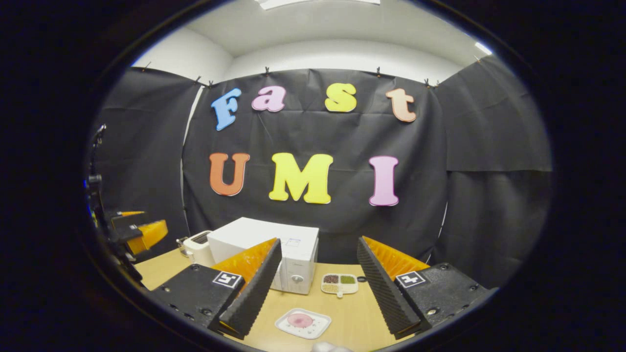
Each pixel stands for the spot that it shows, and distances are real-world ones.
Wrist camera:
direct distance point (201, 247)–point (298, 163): 28in
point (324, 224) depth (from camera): 34in
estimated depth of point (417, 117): 29in
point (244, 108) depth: 35in
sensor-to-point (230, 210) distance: 36in
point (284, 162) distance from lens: 35in
